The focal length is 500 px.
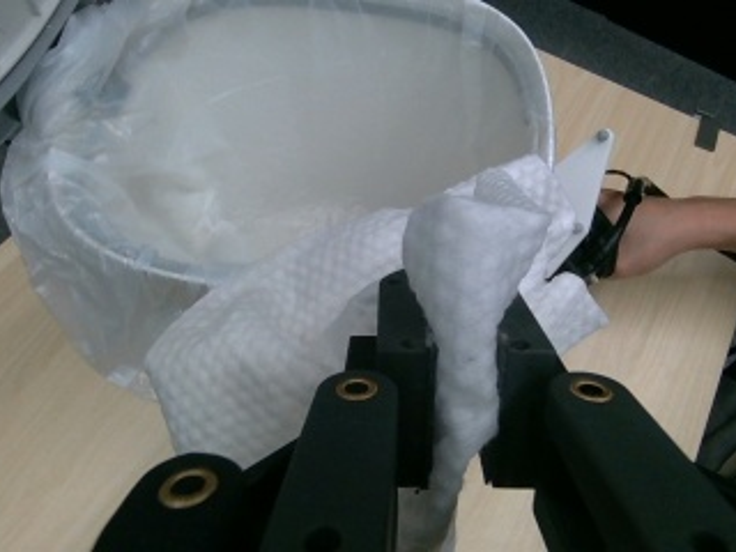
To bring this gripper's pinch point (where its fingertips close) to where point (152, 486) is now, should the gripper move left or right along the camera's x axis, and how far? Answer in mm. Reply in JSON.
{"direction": "left", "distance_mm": 41}

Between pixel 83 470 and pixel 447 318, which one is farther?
pixel 83 470

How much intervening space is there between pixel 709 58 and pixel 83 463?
148.4 centimetres

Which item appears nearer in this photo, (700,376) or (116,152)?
(116,152)

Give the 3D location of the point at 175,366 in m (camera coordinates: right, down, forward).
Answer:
(-0.049, 0.023, 0.130)

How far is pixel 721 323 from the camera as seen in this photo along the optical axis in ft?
1.403

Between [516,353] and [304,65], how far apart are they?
0.847ft

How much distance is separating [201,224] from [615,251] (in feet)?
0.854

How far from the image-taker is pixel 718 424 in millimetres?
489

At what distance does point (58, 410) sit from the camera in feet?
1.311

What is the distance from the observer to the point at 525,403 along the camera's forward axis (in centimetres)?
7.8

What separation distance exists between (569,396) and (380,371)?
0.093 ft

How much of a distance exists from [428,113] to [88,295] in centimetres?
20.3

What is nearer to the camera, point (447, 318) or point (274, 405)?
point (447, 318)

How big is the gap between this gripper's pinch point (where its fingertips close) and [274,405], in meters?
0.045

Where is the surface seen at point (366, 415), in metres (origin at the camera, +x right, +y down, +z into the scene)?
(0.000, 0.018, 0.066)

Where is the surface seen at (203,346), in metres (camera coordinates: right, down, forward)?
(-0.041, 0.018, 0.129)

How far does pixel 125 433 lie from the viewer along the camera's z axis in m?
0.391

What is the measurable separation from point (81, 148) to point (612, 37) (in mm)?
1670

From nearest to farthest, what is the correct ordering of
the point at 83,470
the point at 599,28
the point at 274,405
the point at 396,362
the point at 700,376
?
the point at 396,362 < the point at 274,405 < the point at 83,470 < the point at 700,376 < the point at 599,28

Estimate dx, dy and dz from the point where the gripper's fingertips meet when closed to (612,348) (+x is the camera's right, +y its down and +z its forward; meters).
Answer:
(0.195, 0.055, 0.306)

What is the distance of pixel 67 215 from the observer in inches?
7.50

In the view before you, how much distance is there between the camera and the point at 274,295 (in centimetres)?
14.3

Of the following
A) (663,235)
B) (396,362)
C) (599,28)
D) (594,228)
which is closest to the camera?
(396,362)

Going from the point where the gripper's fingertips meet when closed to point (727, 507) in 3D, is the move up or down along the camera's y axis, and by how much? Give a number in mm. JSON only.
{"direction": "down", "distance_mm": 16}

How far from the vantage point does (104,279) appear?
0.186 meters

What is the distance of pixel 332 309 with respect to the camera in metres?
0.133
